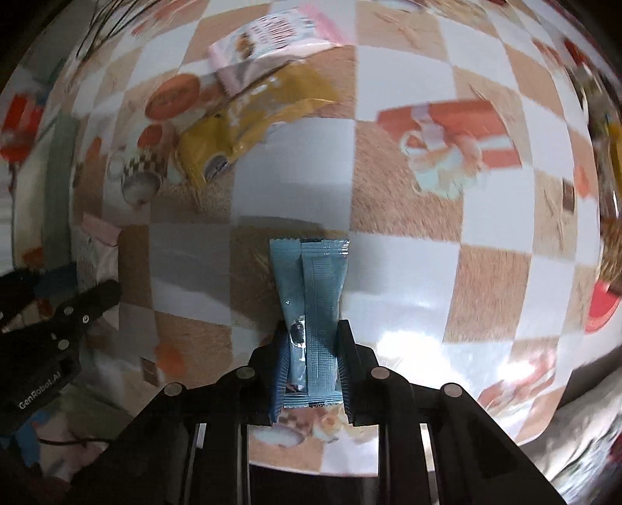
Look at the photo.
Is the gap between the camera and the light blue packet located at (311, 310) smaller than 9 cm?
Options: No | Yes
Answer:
No
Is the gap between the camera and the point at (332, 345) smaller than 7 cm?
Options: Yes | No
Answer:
No
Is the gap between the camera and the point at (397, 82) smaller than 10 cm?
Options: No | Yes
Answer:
No
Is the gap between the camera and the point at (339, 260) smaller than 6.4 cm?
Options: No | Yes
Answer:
No
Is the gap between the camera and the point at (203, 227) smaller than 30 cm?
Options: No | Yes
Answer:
Yes
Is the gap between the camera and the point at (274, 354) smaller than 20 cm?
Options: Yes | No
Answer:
Yes
